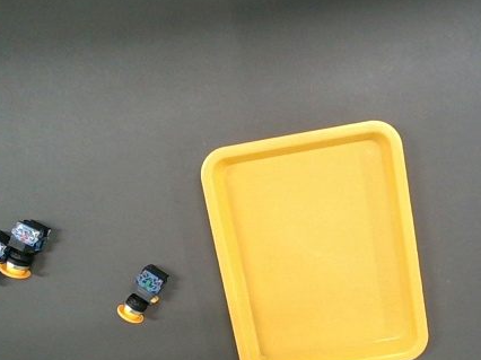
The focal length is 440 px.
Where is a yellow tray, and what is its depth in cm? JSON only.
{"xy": [309, 208], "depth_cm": 60.5}
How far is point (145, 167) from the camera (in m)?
0.606
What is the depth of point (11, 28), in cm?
58.0
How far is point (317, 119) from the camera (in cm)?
58.7
